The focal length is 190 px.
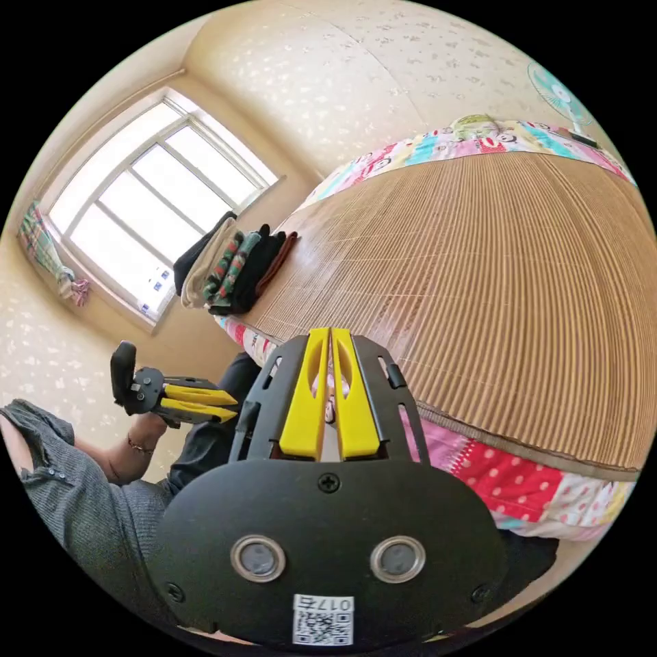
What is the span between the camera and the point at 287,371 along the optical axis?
0.09m

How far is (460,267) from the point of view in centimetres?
20.2

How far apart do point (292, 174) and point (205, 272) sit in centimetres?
165.0

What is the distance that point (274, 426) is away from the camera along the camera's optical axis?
0.06 metres

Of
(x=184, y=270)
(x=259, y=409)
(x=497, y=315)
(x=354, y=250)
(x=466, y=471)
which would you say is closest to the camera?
(x=259, y=409)

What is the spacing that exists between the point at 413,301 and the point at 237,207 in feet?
6.32

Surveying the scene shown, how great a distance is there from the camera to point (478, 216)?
22.0 centimetres

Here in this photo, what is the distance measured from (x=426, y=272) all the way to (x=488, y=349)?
13.7 centimetres

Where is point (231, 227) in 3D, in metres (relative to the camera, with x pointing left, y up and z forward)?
(0.343, 0.387, 0.586)

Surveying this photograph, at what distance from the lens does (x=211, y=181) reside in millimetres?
1251

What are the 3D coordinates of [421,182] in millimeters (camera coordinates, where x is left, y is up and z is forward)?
(-258, 408, 381)

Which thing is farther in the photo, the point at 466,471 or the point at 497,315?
the point at 497,315

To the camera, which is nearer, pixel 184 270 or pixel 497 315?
pixel 497 315

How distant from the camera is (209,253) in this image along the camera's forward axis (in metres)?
0.55

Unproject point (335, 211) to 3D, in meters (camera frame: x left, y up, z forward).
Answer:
(-0.036, 0.439, 0.609)

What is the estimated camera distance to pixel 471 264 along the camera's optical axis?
19.3cm

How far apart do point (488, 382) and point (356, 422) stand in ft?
0.47

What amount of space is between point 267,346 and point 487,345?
1.202ft

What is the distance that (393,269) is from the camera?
11.07 inches

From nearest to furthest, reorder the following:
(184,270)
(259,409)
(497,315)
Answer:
(259,409)
(497,315)
(184,270)

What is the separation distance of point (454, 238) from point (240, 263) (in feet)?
1.86

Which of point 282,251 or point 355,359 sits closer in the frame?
point 355,359

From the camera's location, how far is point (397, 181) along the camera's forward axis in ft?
1.51
